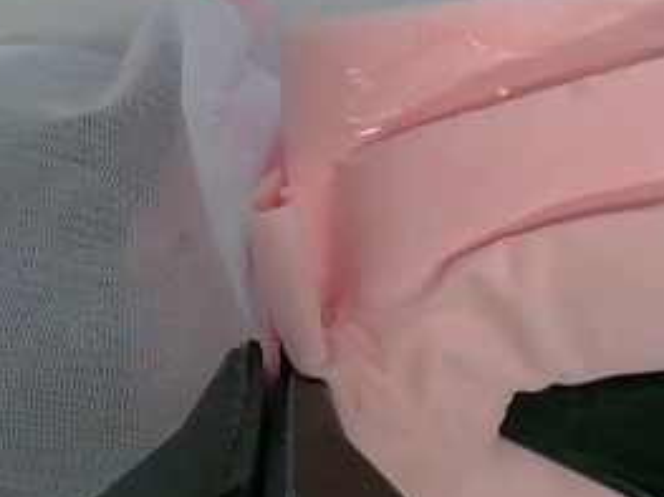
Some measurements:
### Estimate depth: the point at (x=379, y=427).
a. 0.148 m
b. 0.315 m
a

### What's the range from the camera to the point at (x=549, y=79)?
a. 0.142 m
b. 0.071 m
c. 0.036 m
a

### camera to the point at (x=16, y=36) distance pls
a. 0.285 m
b. 0.140 m
a

### The point at (x=473, y=452) vs the point at (x=231, y=402): is the first one farther from the camera?
a. Yes
b. No
a

### How far is the point at (x=36, y=13) from where the picture was taken?
a. 0.421 m
b. 0.289 m
c. 0.615 m
b

### Give me the depth of the point at (x=473, y=467).
a. 0.165 m
b. 0.069 m
c. 0.045 m
d. 0.107 m
a

### How far is it from the point at (x=231, y=402) over to the point at (x=379, y=427)?
a. 0.151 m
b. 0.036 m
c. 0.074 m
d. 0.309 m
b

### Quick check: how far is the point at (x=16, y=36) from the point at (x=549, y=79)?
a. 0.649 m
b. 1.193 m
c. 0.192 m
d. 0.353 m
c

